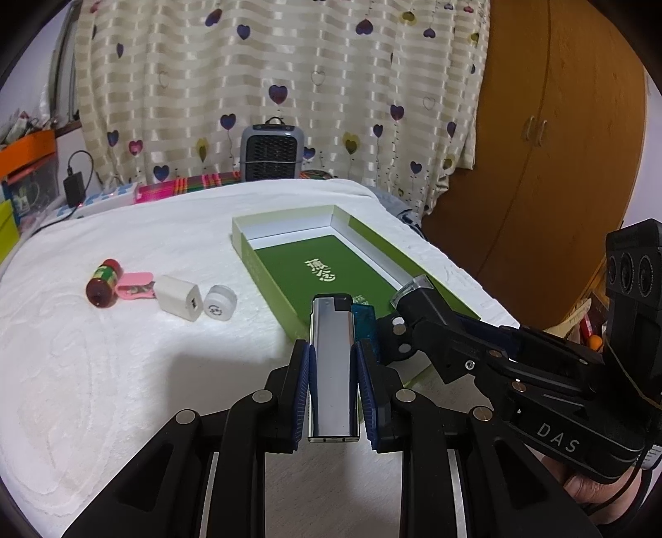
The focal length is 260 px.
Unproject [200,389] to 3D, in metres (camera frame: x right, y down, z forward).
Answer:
(-0.093, 0.078, 0.154)

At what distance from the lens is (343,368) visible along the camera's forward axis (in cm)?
10.7

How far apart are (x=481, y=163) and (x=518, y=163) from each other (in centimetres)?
16.4

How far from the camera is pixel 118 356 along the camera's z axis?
150 mm

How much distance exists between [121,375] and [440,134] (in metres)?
1.039

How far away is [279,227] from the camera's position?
1.012 feet

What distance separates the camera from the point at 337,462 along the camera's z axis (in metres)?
0.132

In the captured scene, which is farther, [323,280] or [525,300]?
[525,300]

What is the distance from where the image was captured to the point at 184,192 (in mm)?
432

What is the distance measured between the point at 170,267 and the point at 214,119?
19.94 inches

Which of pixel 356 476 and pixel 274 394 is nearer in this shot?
pixel 274 394

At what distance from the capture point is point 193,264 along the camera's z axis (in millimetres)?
252

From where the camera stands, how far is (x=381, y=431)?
0.213 ft

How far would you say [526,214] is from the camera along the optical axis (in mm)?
661

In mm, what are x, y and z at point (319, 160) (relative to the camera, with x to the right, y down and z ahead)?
(-38, -408, 796)

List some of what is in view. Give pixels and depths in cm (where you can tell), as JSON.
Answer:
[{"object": "bottle", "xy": [104, 276]}, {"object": "silver lighter", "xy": [333, 368], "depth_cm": 10.7}, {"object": "white cloth", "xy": [124, 373], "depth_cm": 14.2}]

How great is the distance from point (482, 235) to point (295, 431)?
1.018 metres

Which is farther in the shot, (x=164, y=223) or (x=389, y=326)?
(x=164, y=223)
